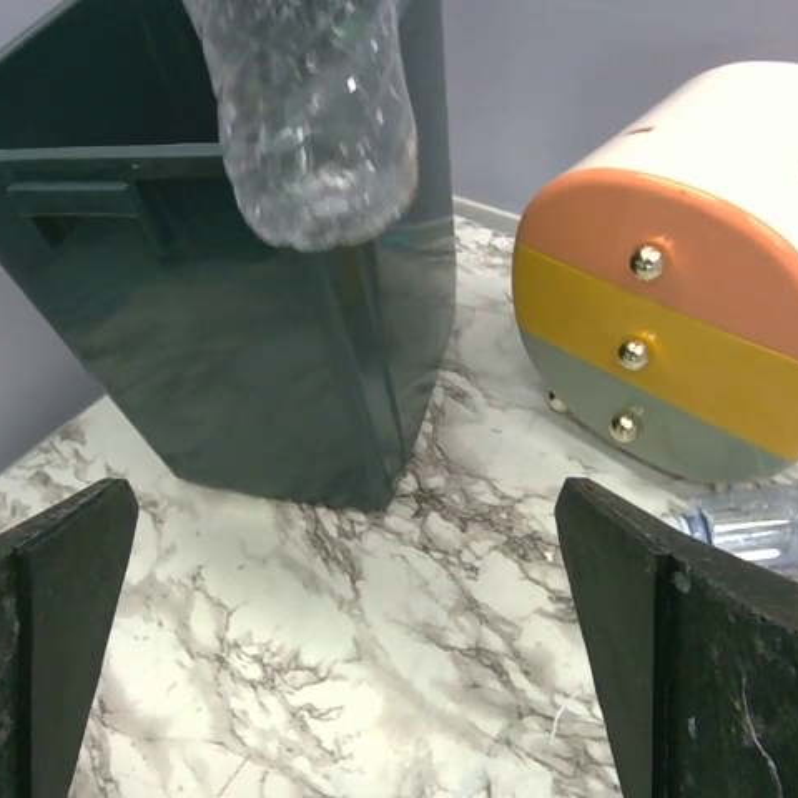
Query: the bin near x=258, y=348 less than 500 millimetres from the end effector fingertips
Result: Yes.
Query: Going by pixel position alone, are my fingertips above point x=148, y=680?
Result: Yes.
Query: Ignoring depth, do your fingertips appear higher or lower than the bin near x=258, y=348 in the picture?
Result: Lower.
